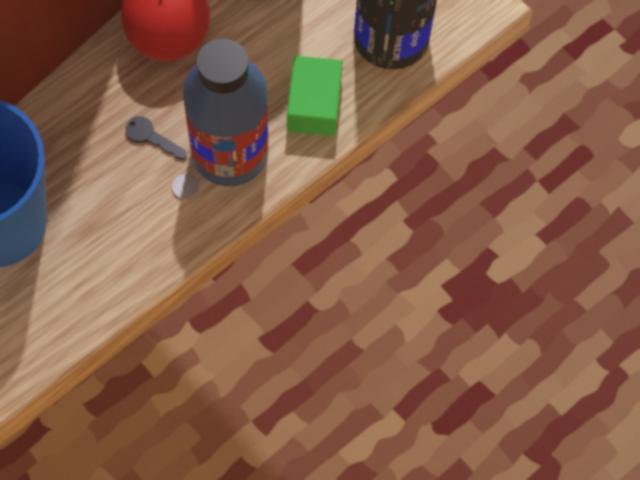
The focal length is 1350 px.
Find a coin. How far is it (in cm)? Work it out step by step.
Pixel: (185, 186)
Edges: (172, 187), (198, 187)
Apparent size = 198 - 172 = 26 px
Real size ~ 1.7 cm
Distance from the camera = focal length * real size / apparent size = 1350 * 1.7 / 26 = 88.3 cm
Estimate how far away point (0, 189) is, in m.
0.883
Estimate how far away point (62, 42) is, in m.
0.908
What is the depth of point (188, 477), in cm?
167.3
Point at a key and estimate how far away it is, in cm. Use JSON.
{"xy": [149, 135], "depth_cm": 90.1}
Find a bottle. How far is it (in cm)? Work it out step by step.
Pixel: (226, 114)
Edges: (185, 113), (267, 111)
Apparent size = sqrt((267 - 185)**2 + (113 - 111)**2) = 82 px
Real size ~ 5.0 cm
Distance from the camera = focal length * real size / apparent size = 1350 * 5.0 / 82 = 82.3 cm
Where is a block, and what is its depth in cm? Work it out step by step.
Pixel: (314, 95)
Edges: (310, 133), (318, 58)
Apparent size = sqrt((318 - 310)**2 + (133 - 58)**2) = 75 px
Real size ~ 5.1 cm
Distance from the camera = focal length * real size / apparent size = 1350 * 5.1 / 75 = 91.8 cm
